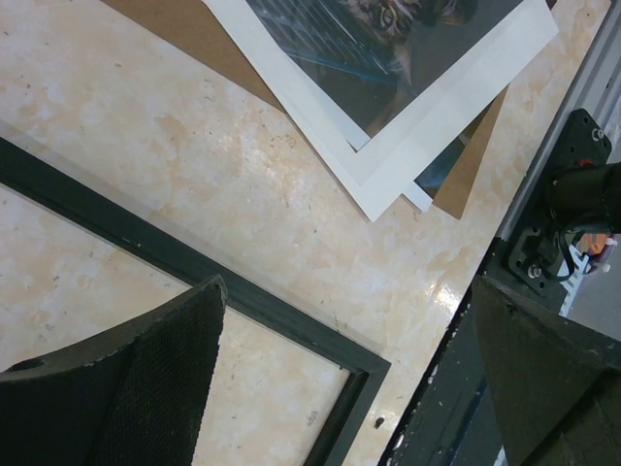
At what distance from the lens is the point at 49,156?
0.830ft

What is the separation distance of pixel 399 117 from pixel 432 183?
0.063 meters

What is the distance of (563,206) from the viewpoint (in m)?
0.382

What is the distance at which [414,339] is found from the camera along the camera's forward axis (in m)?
0.355

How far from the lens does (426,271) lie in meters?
0.357

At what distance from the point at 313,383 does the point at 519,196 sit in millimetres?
266

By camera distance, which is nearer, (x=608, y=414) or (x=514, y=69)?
(x=608, y=414)

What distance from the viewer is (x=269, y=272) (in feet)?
0.999

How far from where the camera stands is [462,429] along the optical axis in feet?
1.229

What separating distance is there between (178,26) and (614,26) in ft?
1.582

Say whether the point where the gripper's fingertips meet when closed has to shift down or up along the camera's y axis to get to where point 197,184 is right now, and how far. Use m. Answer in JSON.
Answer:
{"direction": "up", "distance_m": 0.051}

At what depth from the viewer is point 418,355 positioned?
35.6cm

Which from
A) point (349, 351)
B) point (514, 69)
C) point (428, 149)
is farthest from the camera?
point (514, 69)

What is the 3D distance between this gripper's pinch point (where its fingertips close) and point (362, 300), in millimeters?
191

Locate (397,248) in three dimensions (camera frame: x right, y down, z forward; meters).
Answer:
(0.073, 0.013, 0.345)

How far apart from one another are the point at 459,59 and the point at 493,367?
32.1 centimetres

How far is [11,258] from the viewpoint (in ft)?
0.813

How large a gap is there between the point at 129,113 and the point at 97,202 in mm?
59

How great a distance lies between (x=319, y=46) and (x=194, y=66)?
93mm

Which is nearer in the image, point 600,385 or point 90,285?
point 600,385

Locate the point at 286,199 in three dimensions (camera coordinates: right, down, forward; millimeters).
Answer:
(-16, -24, 308)

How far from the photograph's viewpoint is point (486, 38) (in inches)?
14.74

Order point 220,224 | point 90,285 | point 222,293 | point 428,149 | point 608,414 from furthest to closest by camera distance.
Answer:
point 428,149, point 220,224, point 90,285, point 222,293, point 608,414

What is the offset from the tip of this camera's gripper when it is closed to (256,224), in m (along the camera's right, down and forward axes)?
(-0.051, -0.025, 0.152)

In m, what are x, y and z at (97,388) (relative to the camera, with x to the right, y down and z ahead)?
(-0.037, 0.027, 0.076)

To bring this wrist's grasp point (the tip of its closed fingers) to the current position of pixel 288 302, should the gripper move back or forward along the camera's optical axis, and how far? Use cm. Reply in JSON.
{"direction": "forward", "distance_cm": 16.3}

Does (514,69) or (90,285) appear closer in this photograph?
(90,285)
